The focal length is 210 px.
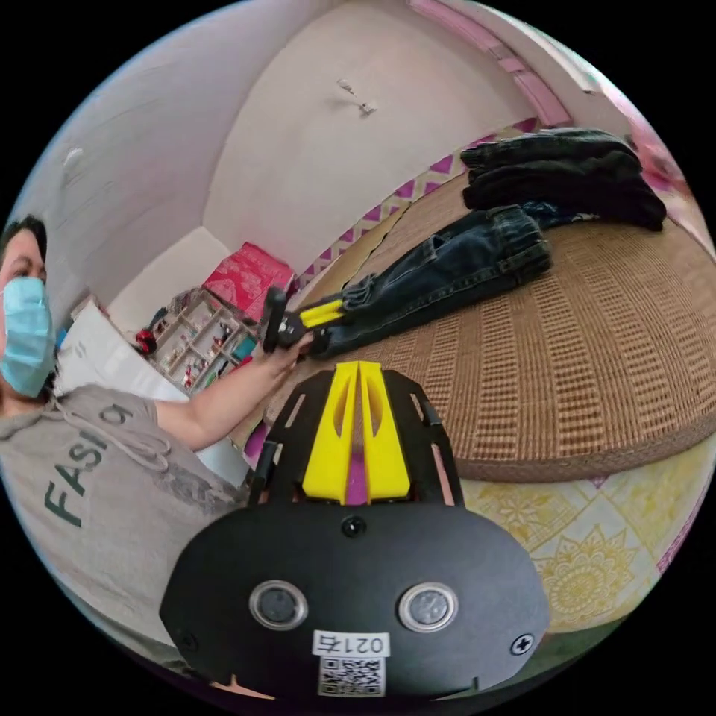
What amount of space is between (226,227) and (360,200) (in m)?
3.547

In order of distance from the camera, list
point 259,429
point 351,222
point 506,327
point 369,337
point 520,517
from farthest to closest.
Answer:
point 351,222 → point 259,429 → point 369,337 → point 506,327 → point 520,517

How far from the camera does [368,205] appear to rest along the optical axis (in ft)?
8.788

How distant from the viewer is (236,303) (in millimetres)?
3780

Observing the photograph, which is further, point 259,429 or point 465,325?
point 259,429

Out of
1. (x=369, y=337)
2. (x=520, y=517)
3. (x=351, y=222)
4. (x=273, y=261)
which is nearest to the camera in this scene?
(x=520, y=517)

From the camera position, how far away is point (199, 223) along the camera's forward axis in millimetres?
3764

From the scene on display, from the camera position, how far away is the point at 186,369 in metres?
3.644

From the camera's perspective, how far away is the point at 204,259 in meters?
3.967

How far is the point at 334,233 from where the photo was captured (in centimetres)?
327.6

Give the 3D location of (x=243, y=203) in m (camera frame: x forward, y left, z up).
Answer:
(3.235, 2.420, 3.352)

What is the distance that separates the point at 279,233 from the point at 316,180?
1.445 meters

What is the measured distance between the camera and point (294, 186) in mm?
2715

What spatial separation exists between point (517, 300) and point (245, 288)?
4.692m

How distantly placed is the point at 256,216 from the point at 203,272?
74.04 inches

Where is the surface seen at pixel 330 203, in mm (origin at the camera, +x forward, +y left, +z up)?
(2839, 487, 2639)

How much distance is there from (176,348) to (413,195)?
5097mm

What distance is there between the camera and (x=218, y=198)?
10.570 feet

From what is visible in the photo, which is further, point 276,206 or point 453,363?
point 276,206

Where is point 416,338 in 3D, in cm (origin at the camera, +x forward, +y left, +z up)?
(48.7, -13.3, 6.3)

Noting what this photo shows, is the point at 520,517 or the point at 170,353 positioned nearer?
the point at 520,517

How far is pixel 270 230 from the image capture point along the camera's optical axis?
362.7 centimetres

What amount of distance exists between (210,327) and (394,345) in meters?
4.752
